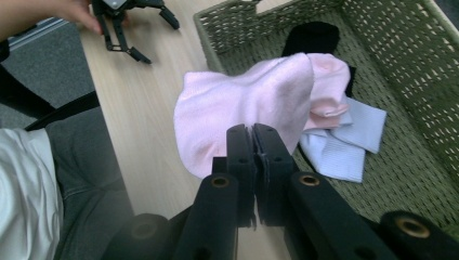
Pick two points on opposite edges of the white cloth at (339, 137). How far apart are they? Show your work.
Physical size ≈ 9.3 cm
Edges: (316, 129), (377, 151)
Size in pixels = √((377 - 316)² + (151 - 129)²) = 65 px
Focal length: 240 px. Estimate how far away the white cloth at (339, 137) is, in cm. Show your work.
Distance from the camera = focal length · physical size / size in pixels = 240 · 9.3 / 65 = 34.3 cm
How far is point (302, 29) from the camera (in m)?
0.392
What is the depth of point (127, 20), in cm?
43.6
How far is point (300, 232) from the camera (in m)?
0.068
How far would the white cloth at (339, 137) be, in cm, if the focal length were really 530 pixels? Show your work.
Distance from the camera = focal length · physical size / size in pixels = 530 · 9.3 / 65 = 75.8 cm
